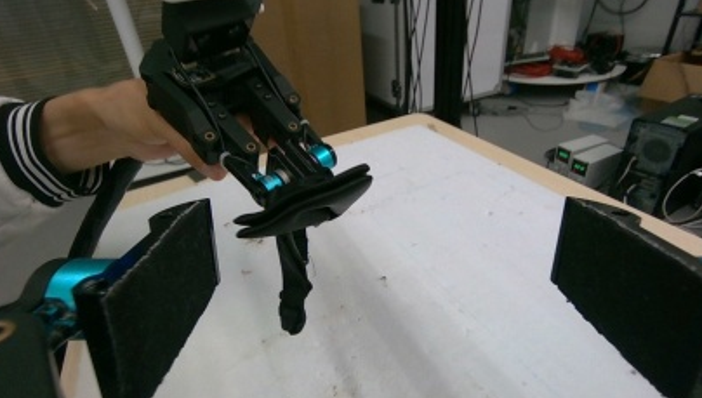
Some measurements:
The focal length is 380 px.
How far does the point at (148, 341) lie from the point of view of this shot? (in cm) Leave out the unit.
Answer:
6
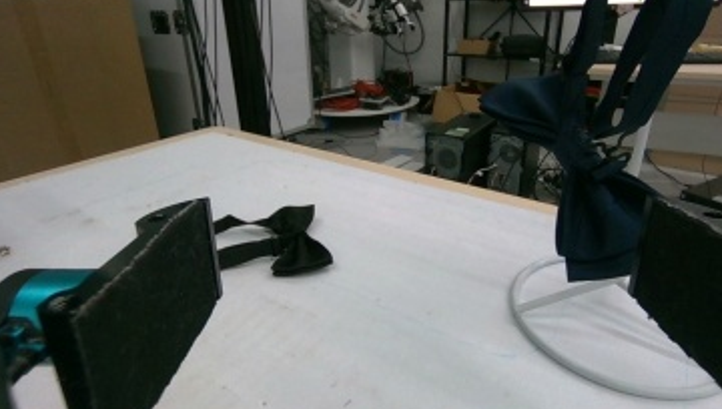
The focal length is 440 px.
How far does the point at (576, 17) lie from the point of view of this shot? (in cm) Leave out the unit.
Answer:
275
